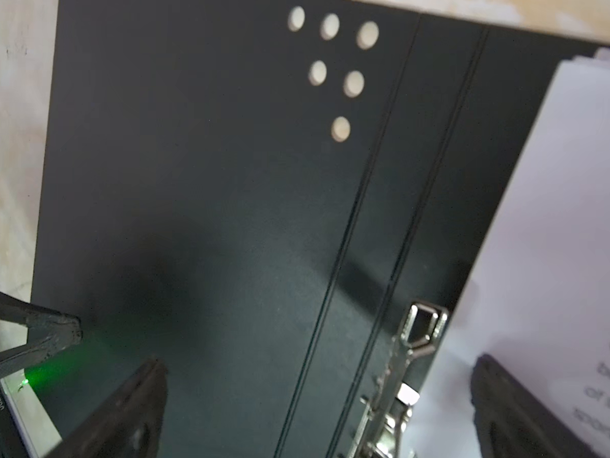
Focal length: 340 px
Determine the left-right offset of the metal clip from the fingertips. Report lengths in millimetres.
20 millimetres to the right
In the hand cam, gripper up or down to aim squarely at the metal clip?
down
